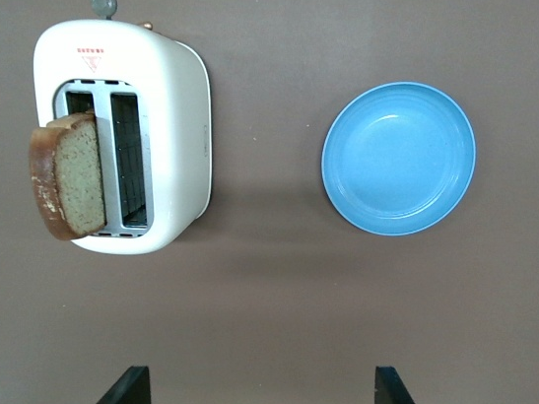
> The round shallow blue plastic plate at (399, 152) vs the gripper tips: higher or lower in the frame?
higher
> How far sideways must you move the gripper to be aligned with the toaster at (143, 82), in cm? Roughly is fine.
left by 12 cm
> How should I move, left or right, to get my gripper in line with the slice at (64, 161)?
left
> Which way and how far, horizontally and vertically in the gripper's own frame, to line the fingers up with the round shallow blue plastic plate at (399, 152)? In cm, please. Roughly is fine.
right by 16 cm, up by 13 cm
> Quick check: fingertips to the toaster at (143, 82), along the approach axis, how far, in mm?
194 mm
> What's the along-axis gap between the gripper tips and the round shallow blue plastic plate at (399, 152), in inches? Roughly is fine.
14 in
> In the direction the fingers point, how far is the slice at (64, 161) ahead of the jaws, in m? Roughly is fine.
0.16 m
